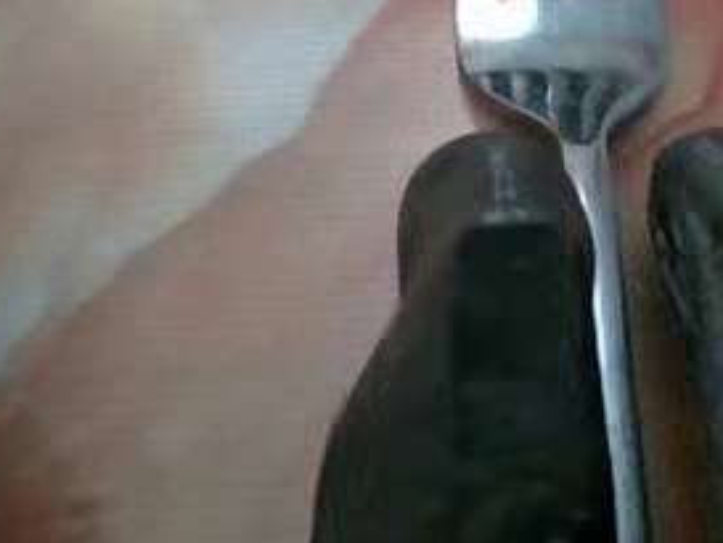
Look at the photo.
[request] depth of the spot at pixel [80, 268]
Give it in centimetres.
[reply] Estimated at 11.0 cm.
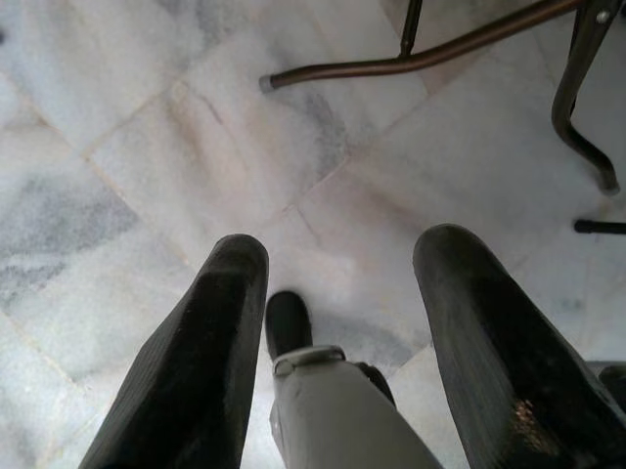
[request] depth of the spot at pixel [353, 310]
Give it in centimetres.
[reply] Estimated at 63.7 cm.
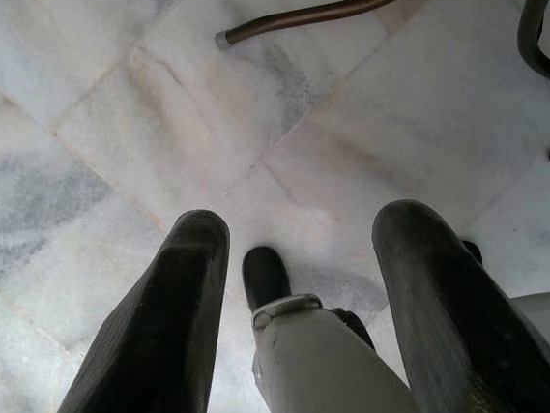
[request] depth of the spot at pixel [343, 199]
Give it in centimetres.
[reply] Estimated at 63.6 cm.
